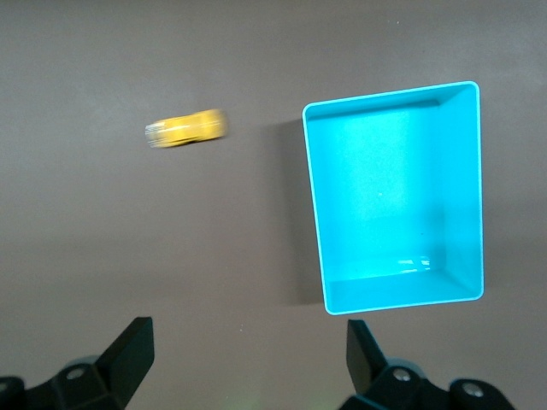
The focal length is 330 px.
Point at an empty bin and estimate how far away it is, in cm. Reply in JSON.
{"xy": [390, 95], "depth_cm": 45.4}
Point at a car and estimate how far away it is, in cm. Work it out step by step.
Location: (186, 130)
Opposite edges: (147, 137), (225, 121)
Span in pixels = √((225 − 147)² + (137 − 121)²) = 80 px
Actual span ≈ 14.2 cm
Distance from the camera = focal length × actual span ÷ span in pixels = 330 × 14.2 ÷ 80 = 58.6 cm
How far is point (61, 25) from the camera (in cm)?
55.0
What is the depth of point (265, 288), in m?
0.619
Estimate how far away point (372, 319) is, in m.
0.621
